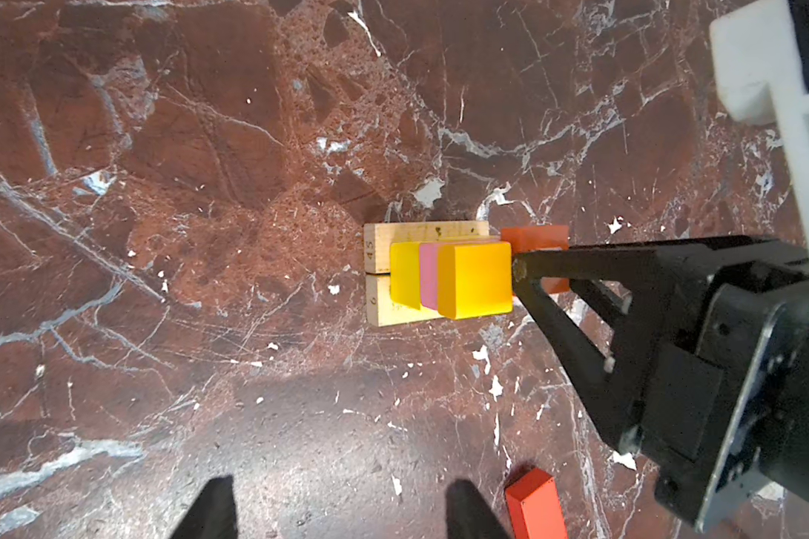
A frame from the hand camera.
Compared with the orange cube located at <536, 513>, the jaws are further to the left in the image.
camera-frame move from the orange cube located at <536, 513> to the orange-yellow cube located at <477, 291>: 6.2 centimeters to the left, 14.1 centimeters up and 9.6 centimeters back
